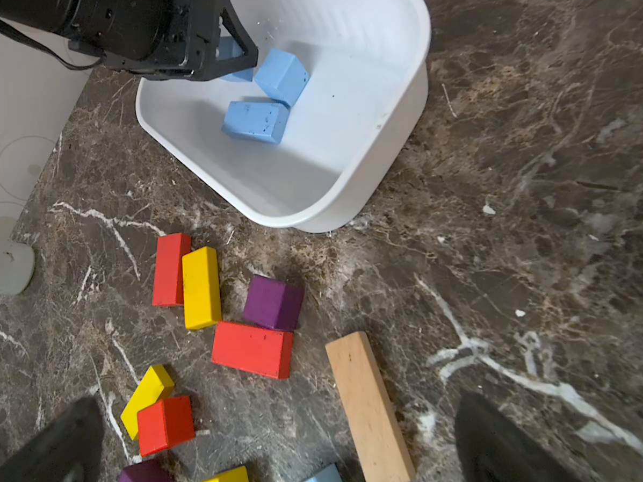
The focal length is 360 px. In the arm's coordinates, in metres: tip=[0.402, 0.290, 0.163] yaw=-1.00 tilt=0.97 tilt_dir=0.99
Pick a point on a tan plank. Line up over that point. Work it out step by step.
Tan plank: pixel (388, 467)
Going straight down, the gripper lands at: (408, 389)
Gap right in the image: about -0.012 m
Gap up in the image: about -0.036 m
Image right, in the arm's axes = (cos(yaw), sin(yaw)) = (cos(-1.00), sin(-1.00)) = (0.540, -0.841)
Image up, in the arm's axes = (-sin(yaw), cos(yaw)) = (0.841, 0.540)
Move = gap right * image right + gap up * image up = -0.012 * (0.540, -0.841) + (-0.036) * (0.841, 0.540) = (-0.037, -0.009) m
Target = tip + move = (0.402, 0.290) + (-0.037, -0.009) = (0.365, 0.281) m
Distance to move = sqrt((-0.037)^2 + (-0.009)^2) = 0.038 m
Lined up already (within 0.02 m)? 0.038 >= 0.02, so no
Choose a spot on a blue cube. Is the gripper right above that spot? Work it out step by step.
Blue cube: pixel (281, 78)
Going straight down, the gripper lands at: (408, 389)
Gap right in the image: about -0.065 m
Gap up in the image: about 0.214 m
Image right, in the arm's axes = (cos(yaw), sin(yaw)) = (cos(-1.00), sin(-1.00)) = (0.540, -0.841)
Image up, in the arm's axes = (-sin(yaw), cos(yaw)) = (0.841, 0.540)
Move = gap right * image right + gap up * image up = -0.065 * (0.540, -0.841) + 0.214 * (0.841, 0.540) = (0.145, 0.170) m
Target = tip + move = (0.402, 0.290) + (0.145, 0.170) = (0.547, 0.460) m
Distance to move = sqrt(0.145^2 + 0.170^2) = 0.223 m
Lined up (within 0.02 m)? 0.223 >= 0.02, so no
